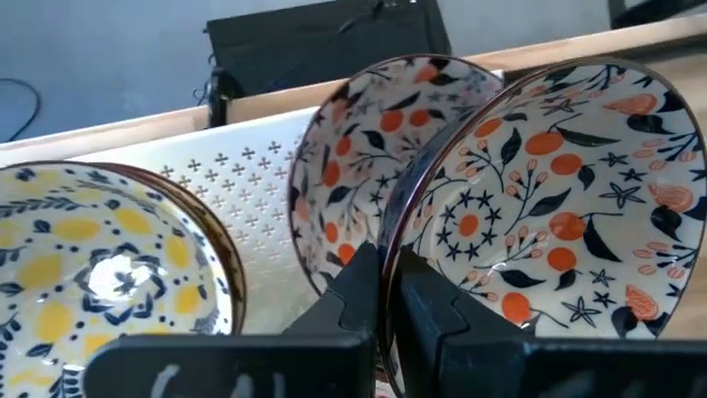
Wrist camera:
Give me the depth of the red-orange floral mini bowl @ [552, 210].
150 millimetres
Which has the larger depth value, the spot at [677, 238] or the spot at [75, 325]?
the spot at [75, 325]
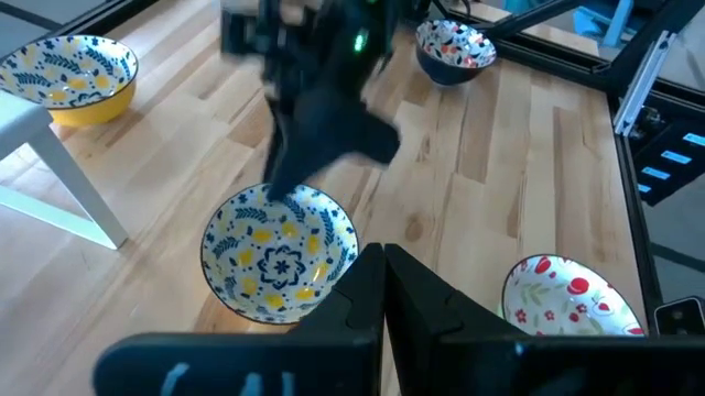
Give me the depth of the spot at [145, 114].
409 millimetres
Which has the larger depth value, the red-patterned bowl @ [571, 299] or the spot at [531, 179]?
the spot at [531, 179]
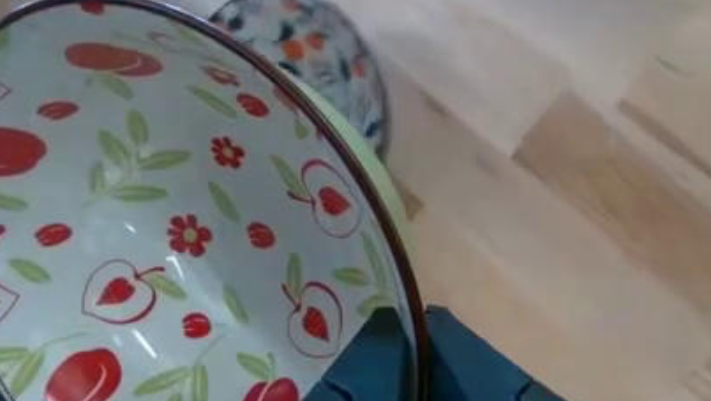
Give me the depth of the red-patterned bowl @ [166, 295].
162 millimetres
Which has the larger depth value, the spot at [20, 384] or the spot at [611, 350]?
the spot at [611, 350]
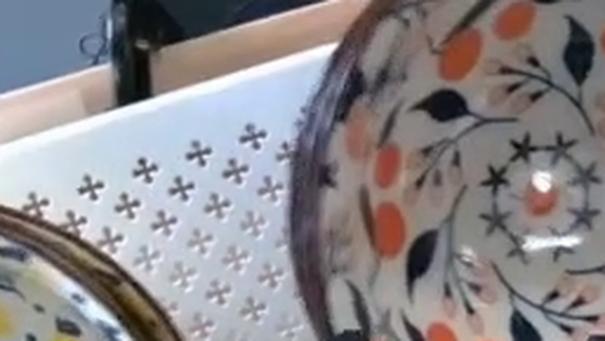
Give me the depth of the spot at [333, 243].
155 millimetres
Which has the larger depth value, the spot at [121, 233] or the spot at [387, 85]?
the spot at [121, 233]
